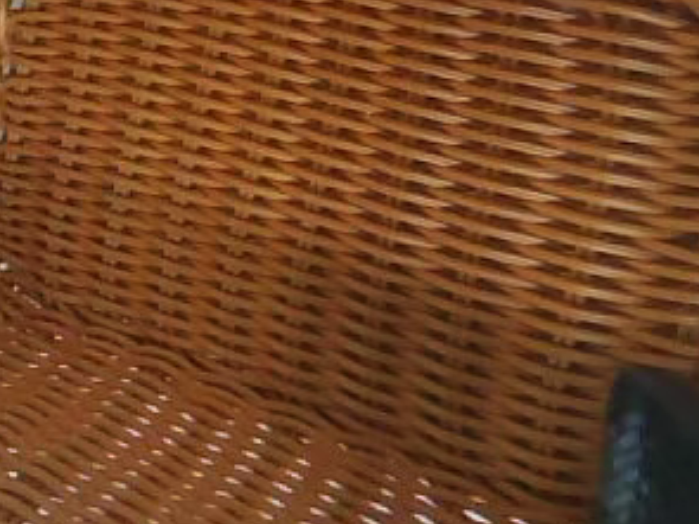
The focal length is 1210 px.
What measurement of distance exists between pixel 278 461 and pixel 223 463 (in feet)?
0.04

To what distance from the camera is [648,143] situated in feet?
0.89

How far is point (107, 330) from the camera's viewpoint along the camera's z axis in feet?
1.14

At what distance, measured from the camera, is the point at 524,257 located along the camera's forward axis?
28.7cm

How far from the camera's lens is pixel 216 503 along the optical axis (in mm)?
291

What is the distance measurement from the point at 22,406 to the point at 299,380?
75 mm

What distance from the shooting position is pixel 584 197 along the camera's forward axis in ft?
0.91

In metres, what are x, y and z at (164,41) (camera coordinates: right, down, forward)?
(-0.051, -0.061, 0.326)

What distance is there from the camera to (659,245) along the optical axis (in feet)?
0.90

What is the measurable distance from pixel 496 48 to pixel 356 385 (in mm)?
93

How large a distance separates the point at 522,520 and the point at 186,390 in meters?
0.09

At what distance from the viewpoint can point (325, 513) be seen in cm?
29.1

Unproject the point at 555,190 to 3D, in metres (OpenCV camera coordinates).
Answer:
(0.047, -0.017, 0.282)

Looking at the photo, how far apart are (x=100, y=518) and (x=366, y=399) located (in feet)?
0.24

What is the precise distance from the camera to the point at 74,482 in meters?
0.29

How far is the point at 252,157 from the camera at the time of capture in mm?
319

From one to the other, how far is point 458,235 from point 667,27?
6.8 centimetres

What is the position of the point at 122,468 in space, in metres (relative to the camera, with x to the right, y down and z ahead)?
(-0.056, 0.051, 0.299)
